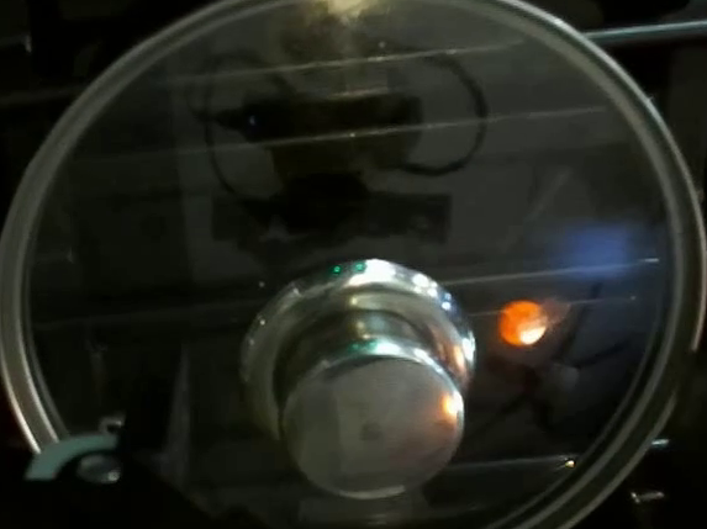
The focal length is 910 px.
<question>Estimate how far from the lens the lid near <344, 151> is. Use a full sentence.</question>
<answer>In camera coordinates, the lid near <344, 151> has a depth of 240 millimetres.</answer>
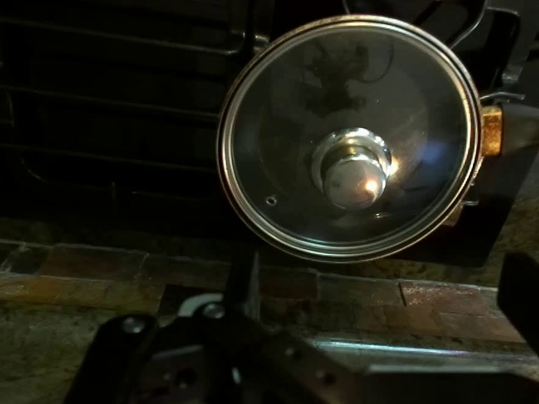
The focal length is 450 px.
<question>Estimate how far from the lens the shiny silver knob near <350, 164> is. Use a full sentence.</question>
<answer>In camera coordinates, the shiny silver knob near <350, 164> has a depth of 302 millimetres.</answer>
